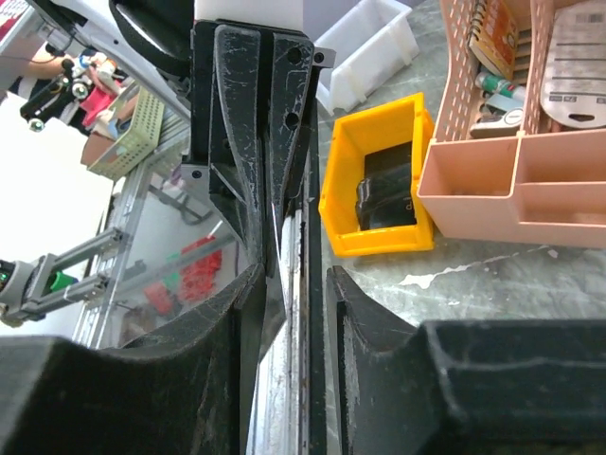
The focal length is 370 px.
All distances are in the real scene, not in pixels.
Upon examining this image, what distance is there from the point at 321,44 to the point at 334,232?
1.207 feet

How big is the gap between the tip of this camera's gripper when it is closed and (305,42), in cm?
11.8

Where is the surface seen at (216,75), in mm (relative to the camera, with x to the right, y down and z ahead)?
(-47, -75, 187)

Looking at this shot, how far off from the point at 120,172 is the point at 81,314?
0.40 m

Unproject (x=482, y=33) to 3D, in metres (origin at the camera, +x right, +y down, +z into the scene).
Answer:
(0.199, -0.221, 0.427)

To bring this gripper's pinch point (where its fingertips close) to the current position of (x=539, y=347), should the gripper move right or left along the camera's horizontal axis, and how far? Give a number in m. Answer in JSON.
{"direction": "right", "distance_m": 0.023}

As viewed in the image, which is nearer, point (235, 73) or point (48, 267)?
point (235, 73)

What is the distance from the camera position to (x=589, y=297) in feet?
1.04

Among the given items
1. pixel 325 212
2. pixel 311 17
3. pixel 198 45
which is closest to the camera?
pixel 198 45

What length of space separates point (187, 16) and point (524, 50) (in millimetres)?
435

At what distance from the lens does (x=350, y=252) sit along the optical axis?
1.443 ft

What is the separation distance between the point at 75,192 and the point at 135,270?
4.826 ft

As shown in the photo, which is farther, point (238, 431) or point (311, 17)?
point (311, 17)

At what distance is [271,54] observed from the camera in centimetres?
19.1

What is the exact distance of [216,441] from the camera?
0.07 m

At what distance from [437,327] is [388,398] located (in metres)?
0.02

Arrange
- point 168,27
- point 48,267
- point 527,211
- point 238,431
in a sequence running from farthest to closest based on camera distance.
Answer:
point 48,267 → point 527,211 → point 168,27 → point 238,431

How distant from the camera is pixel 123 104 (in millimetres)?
1068

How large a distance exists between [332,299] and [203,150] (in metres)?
0.15

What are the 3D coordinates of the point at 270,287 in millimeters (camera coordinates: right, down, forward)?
(-19, 30, 180)

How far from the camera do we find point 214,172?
8.51 inches

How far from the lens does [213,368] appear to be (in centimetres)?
6.8

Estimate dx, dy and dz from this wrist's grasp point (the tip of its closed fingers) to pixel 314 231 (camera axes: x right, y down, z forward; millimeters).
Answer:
(10, -7, 388)

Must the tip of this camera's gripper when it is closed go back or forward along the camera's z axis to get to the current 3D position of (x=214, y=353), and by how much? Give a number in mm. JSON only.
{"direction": "back", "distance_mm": 84}

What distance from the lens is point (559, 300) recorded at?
33.0 cm

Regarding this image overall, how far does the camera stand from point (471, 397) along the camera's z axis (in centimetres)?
3.0

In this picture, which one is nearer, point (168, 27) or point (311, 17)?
point (168, 27)
